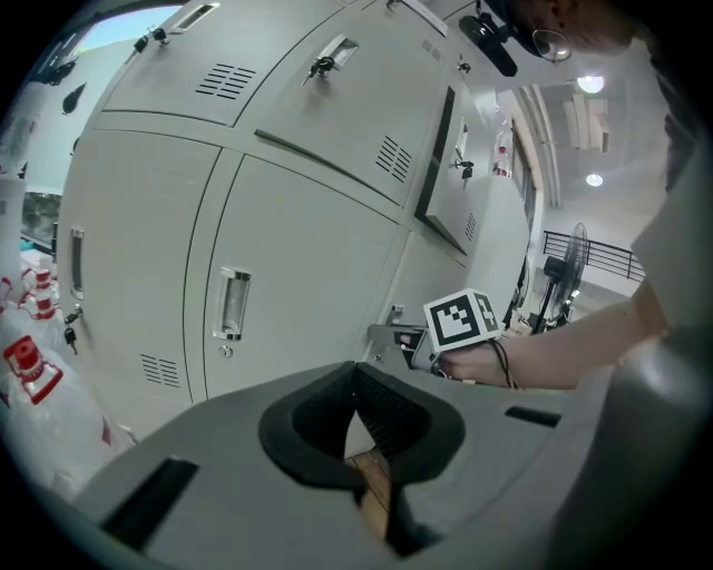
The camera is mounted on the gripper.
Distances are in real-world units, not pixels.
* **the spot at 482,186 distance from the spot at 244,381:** 0.75m
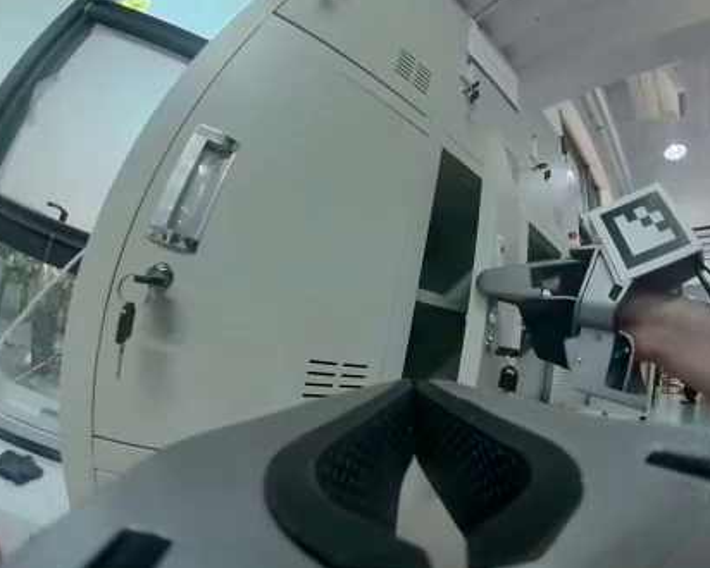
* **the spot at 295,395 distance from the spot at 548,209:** 0.64m
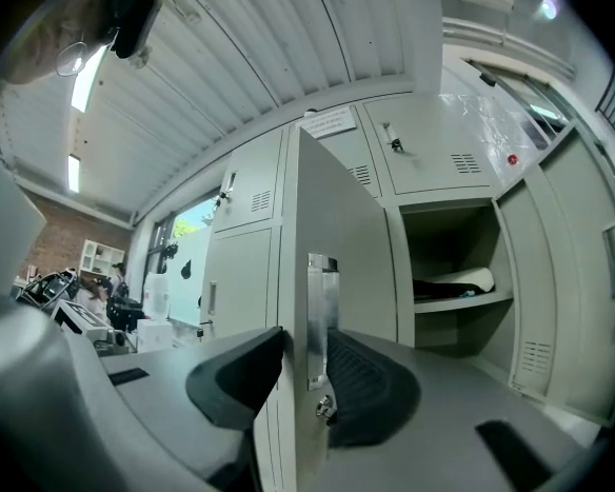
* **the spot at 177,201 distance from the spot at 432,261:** 3.29m
